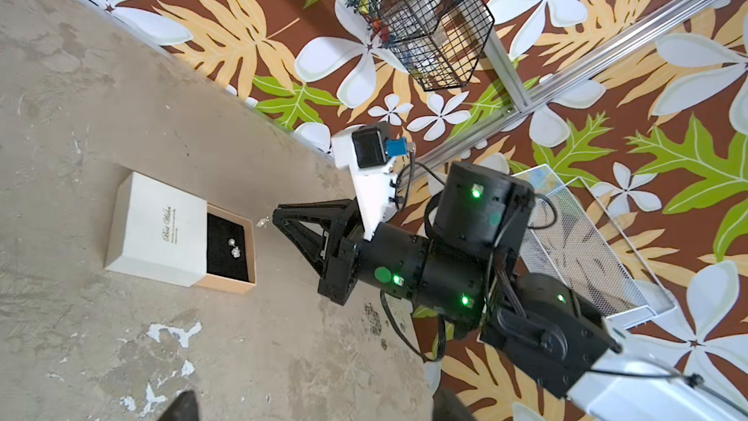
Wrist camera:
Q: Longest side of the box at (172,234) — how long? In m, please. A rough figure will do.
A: approximately 0.17 meters
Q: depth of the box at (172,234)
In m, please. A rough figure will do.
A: approximately 0.40 meters
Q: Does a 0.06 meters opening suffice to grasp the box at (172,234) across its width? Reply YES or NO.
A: NO
